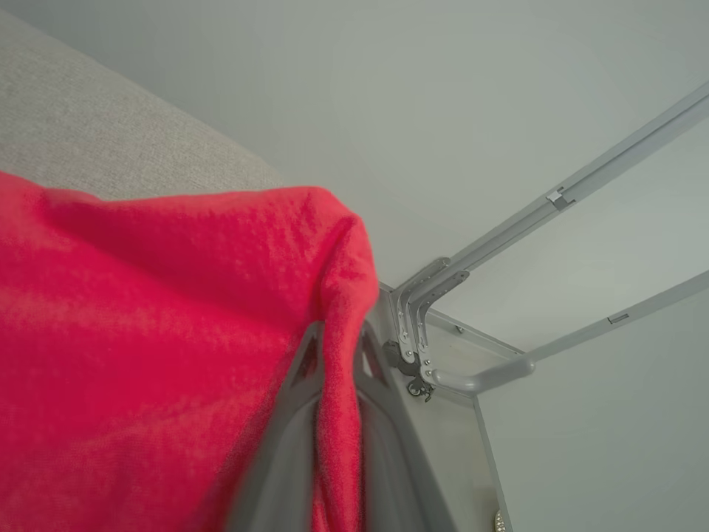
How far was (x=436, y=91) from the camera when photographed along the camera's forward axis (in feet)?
1.926

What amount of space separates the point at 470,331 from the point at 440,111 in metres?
0.647

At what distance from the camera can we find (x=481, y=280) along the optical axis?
2.960 ft

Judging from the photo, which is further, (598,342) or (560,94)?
(598,342)

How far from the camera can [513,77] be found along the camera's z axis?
0.584 m

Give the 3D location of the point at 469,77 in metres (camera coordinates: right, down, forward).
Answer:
(0.171, -0.280, 0.577)

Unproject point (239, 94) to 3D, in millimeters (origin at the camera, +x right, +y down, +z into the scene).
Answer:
(-173, -256, 556)

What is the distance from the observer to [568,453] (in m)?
0.594

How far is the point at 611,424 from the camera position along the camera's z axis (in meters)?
0.579

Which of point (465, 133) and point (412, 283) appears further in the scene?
point (412, 283)

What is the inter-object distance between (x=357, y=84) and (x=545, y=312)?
0.796 m

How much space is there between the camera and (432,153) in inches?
25.84

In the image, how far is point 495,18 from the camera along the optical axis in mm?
526

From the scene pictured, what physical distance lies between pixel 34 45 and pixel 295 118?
381 mm

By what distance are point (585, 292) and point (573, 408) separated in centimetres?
44.2

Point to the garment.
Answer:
(80,333)

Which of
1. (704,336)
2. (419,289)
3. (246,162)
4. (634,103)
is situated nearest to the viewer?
(246,162)

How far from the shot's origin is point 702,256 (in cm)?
82.8
